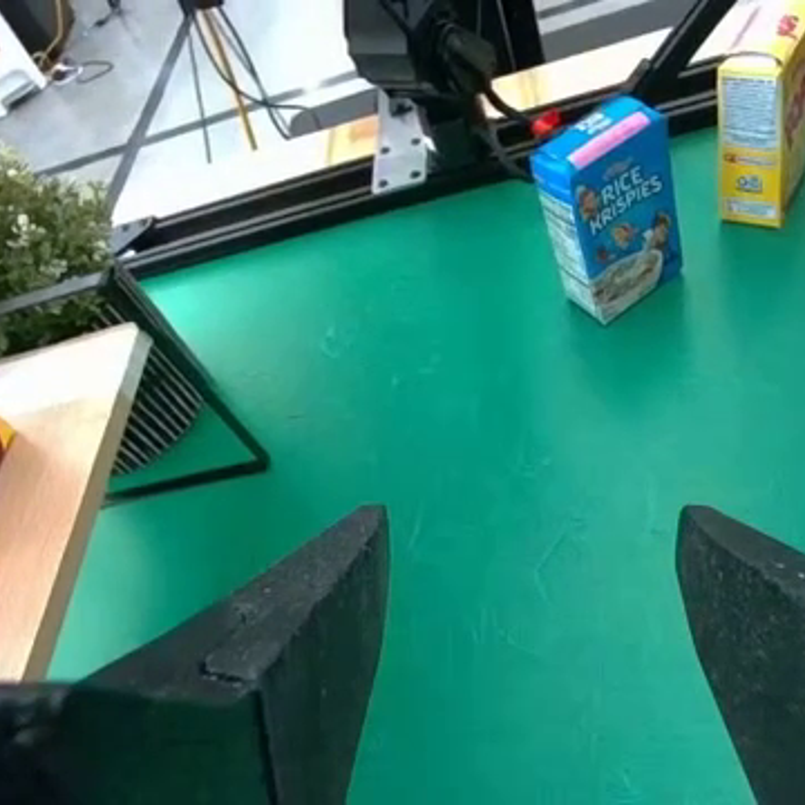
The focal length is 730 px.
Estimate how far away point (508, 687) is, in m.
0.365
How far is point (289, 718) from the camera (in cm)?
6.6
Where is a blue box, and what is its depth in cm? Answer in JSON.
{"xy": [604, 164], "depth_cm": 41.3}
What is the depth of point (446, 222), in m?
0.611
